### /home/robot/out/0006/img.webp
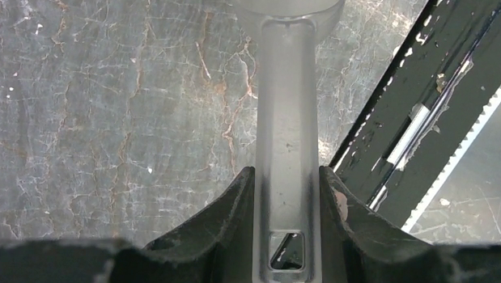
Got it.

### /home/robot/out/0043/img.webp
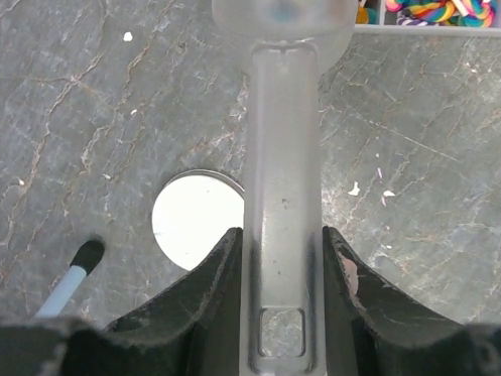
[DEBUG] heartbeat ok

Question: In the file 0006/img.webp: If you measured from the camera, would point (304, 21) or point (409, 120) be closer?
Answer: point (304, 21)

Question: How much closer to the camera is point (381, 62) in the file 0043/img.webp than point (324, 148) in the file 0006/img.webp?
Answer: 0.06 metres

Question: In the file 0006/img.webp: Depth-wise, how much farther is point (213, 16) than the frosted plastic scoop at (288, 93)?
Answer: about 0.16 metres

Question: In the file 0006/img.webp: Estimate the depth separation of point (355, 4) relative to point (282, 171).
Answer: about 0.17 metres

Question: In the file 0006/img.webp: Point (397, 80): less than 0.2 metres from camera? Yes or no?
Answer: no

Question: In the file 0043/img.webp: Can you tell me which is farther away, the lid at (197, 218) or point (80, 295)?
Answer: point (80, 295)

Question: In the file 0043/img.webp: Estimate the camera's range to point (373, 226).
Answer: about 0.33 metres

